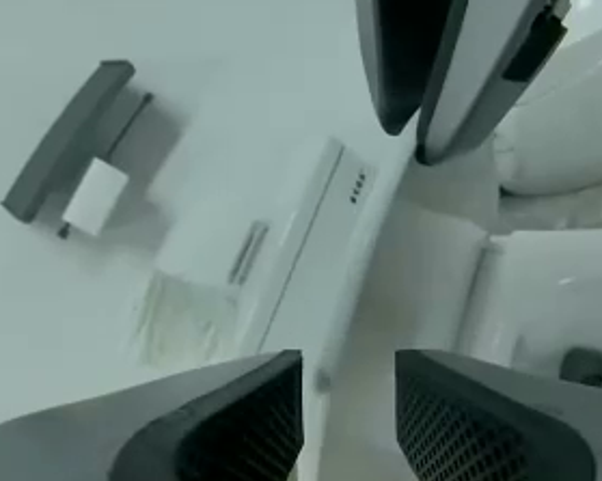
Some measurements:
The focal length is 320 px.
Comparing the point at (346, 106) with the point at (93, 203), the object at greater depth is the point at (346, 106).
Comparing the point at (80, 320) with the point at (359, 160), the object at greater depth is the point at (80, 320).
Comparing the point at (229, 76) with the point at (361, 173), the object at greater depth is the point at (229, 76).
